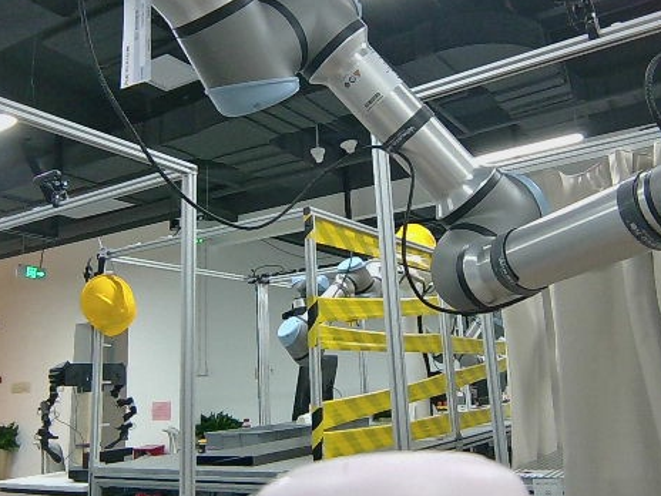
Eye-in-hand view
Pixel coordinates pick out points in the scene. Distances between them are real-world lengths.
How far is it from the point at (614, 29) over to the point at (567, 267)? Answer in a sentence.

I get 83.0 centimeters.

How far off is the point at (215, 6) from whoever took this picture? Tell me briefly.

Around 77.4 centimeters.

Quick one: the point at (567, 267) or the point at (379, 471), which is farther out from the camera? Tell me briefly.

The point at (567, 267), by depth.

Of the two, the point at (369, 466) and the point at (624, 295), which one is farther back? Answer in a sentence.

The point at (624, 295) sits farther back.

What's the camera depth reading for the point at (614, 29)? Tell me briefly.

Approximately 129.5 centimeters.

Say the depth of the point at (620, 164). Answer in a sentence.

It's about 177.6 centimeters away.

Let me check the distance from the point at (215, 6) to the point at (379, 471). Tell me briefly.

Roughly 75.7 centimeters in a straight line.

